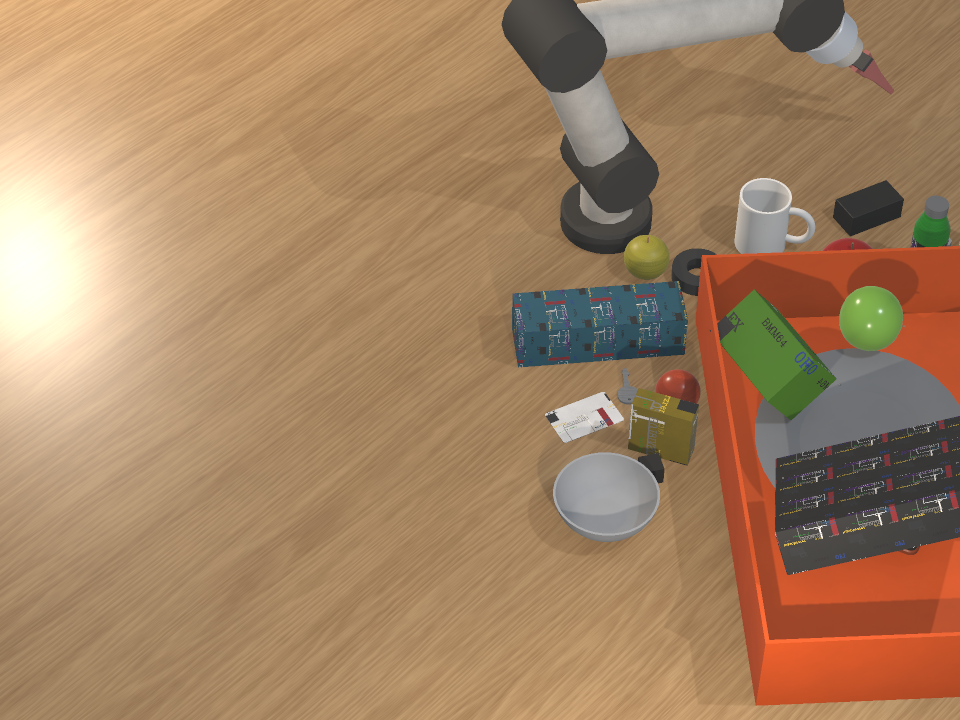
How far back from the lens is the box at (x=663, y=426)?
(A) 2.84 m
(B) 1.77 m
(A) 2.84 m
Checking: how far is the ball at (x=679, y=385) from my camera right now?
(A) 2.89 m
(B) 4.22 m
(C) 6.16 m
(A) 2.89 m
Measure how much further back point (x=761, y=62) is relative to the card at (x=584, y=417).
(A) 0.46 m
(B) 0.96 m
(A) 0.46 m
